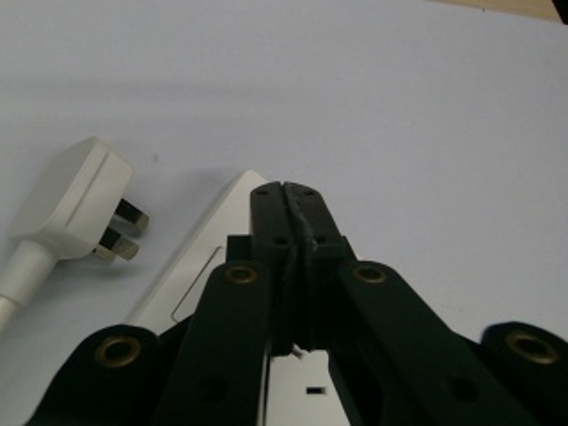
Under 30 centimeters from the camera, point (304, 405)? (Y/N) Y
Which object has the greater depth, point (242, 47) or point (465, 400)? point (242, 47)
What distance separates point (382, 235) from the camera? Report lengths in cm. 20.1 centimeters
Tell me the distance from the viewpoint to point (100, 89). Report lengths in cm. 15.6 centimeters
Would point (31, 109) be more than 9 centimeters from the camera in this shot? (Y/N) Y
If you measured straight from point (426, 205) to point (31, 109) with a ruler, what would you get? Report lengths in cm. 19.9 centimeters
